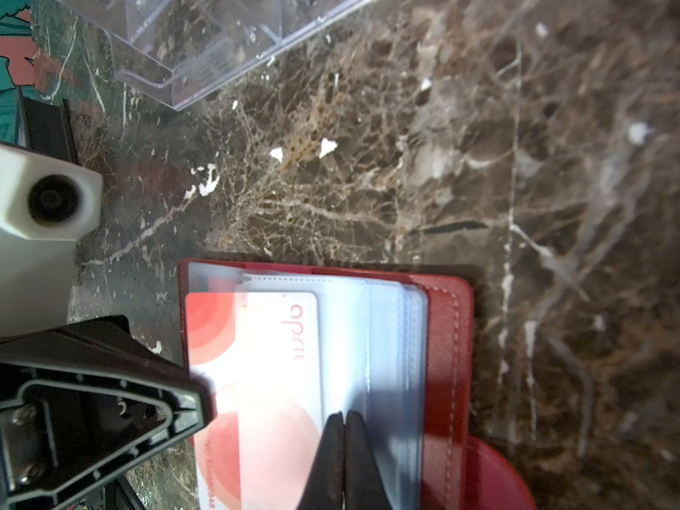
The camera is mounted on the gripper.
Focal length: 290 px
Please report the distance between the lens and the white card @ (263, 353). Answer in inches. Roughly is fine. Answer: 4 in.
depth from camera for the spot at pixel (79, 67)
Answer in inches. Roughly is fine. Answer: 12 in.
From this vantage point, how far off is the spot at pixel (509, 269) (inches)? Roughly is fine. Answer: 3 in.
Range to the spot at pixel (389, 110) (inches)? Roughly is fine. Answer: 4 in.
camera to the spot at pixel (284, 341) longer than camera to the spot at pixel (531, 355)? Answer yes or no. Answer: Yes.
Kindly provide the distance between the white card @ (263, 353) and the spot at pixel (531, 355). Answer in inches. Roughly is fine. Answer: 3 in.
Say the depth of the spot at pixel (473, 310). Answer in inches. Roughly is fine. Answer: 3 in.
What distance is the spot at pixel (250, 330) from the camera at (inches)? Roughly is fine. Answer: 4 in.
